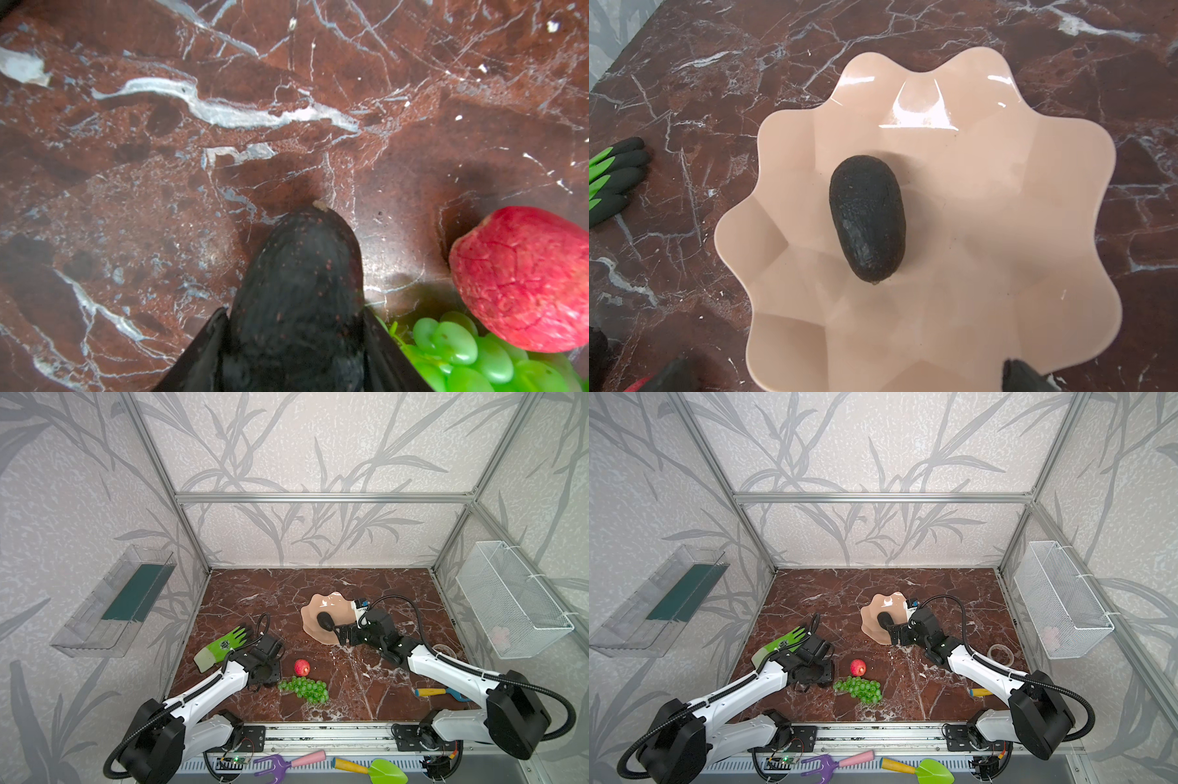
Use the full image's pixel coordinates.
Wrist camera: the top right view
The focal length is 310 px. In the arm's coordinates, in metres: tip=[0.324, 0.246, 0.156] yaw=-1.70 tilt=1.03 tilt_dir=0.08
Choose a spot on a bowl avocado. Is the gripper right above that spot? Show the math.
Bowl avocado: pixel (866, 223)
Spot straight below the gripper: (897, 381)
Gap right in the image ≈ -0.010 m
Gap up in the image ≈ 0.088 m
Image right, in the arm's axes = (cos(yaw), sin(yaw)) = (cos(-1.70), sin(-1.70)) = (-0.129, -0.992)
Image up, in the arm's axes = (-sin(yaw), cos(yaw)) = (0.992, -0.129)
Move = gap right × image right + gap up × image up = -0.010 × (-0.129, -0.992) + 0.088 × (0.992, -0.129) = (0.089, -0.001) m
Goal = tip + move = (0.324, 0.246) + (0.089, -0.001) = (0.413, 0.245) m
Distance to move = √(0.089² + (-0.001)²) = 0.089 m
Lined up (within 0.02 m)? 0.089 ≥ 0.02, so no
